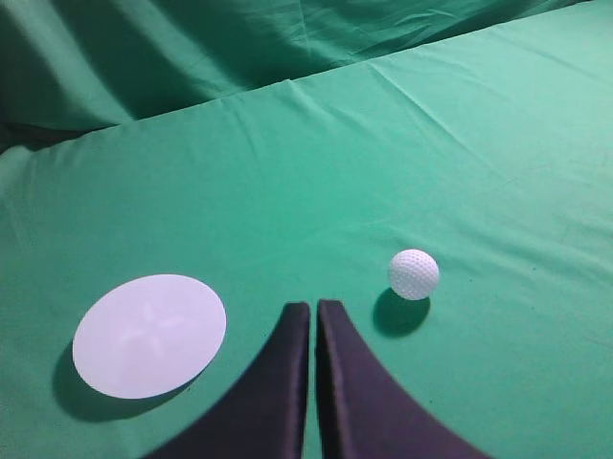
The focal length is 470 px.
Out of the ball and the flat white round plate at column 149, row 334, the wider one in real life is the flat white round plate.
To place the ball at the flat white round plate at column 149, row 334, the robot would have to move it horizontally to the left in the image.
